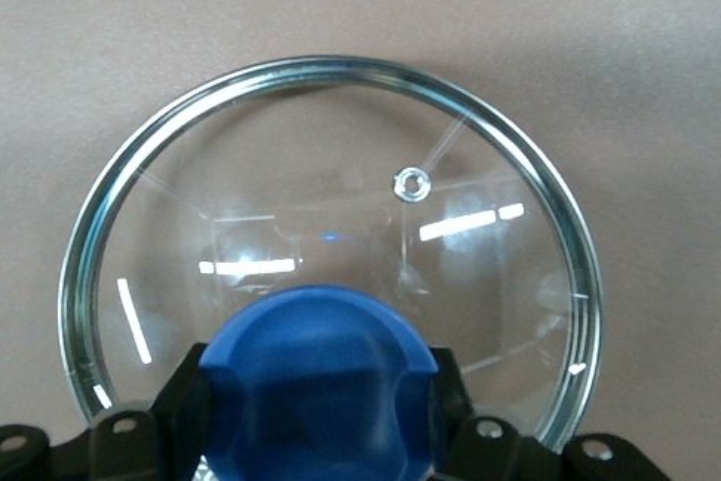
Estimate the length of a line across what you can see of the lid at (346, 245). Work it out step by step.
Actual size ≈ 16.6 cm
Opposite edges: (75, 227), (596, 262)
Apparent size = sqrt((596 - 75)^2 + (262 - 227)^2) = 522 px
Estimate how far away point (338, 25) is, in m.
0.205
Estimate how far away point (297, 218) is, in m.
0.208
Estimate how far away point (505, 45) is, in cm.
20.6
